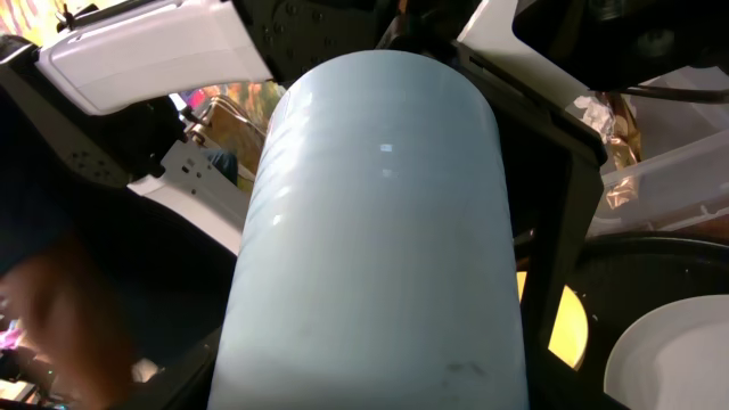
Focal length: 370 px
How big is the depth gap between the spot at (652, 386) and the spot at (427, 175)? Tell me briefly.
The spot at (652, 386) is 24.2 cm farther back.
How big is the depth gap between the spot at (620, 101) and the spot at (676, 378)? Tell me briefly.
The spot at (620, 101) is 11.9 cm farther back.
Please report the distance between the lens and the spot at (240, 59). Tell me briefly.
Looks like 22.3 cm.
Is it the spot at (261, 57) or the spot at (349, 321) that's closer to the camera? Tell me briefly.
the spot at (349, 321)
